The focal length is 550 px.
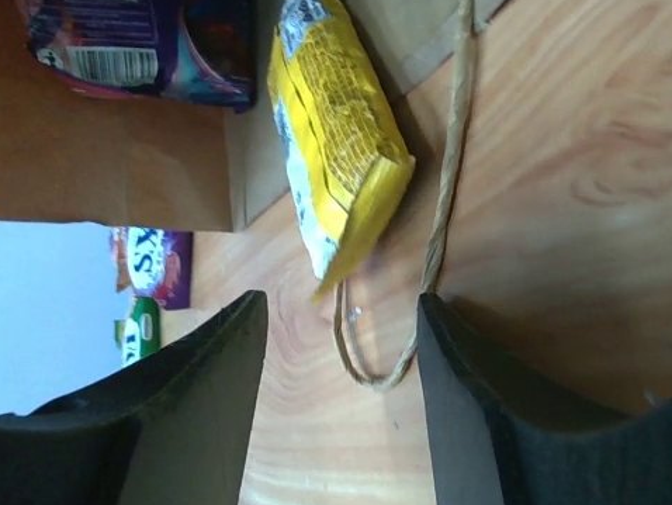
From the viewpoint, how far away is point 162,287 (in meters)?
0.399

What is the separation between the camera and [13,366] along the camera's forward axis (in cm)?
69.0

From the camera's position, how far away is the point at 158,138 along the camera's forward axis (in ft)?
0.950

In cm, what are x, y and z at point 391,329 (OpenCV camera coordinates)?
(1.7, 2.4, 17.0)

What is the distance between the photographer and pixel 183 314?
43.5 cm

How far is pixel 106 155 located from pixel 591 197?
23.5 cm

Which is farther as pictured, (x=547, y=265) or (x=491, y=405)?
(x=547, y=265)

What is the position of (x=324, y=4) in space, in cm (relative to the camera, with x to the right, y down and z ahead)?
(-0.4, -8.4, 18.3)

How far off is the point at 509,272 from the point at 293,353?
0.134 m

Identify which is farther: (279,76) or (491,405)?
(279,76)

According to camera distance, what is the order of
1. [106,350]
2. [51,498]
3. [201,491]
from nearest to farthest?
[51,498] < [201,491] < [106,350]

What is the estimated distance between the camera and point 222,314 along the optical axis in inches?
4.96

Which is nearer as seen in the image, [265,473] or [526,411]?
[526,411]

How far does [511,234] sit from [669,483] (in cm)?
9.5

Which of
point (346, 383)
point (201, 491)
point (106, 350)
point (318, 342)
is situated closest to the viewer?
point (201, 491)

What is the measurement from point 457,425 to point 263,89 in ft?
0.733

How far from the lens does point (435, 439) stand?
0.117 meters

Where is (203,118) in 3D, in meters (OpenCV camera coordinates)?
(-0.075, -0.076, 0.310)

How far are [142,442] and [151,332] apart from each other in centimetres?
47.0

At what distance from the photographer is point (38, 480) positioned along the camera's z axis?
51 millimetres

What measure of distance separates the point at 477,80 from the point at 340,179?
1.77 inches

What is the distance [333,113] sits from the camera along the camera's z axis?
0.159 m

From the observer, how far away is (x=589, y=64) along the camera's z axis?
10.6 cm
